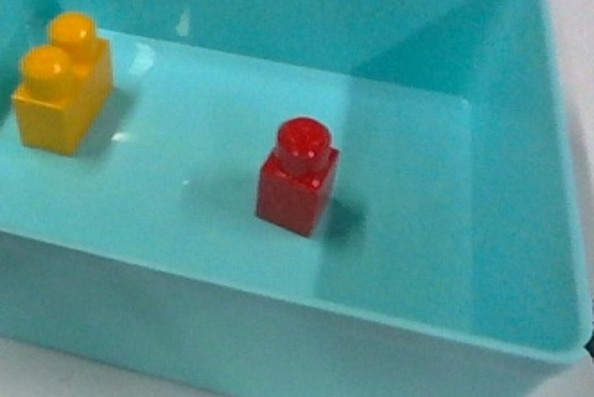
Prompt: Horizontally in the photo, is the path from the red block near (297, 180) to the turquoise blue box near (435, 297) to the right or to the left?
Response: right

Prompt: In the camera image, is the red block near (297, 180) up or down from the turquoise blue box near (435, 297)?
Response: up

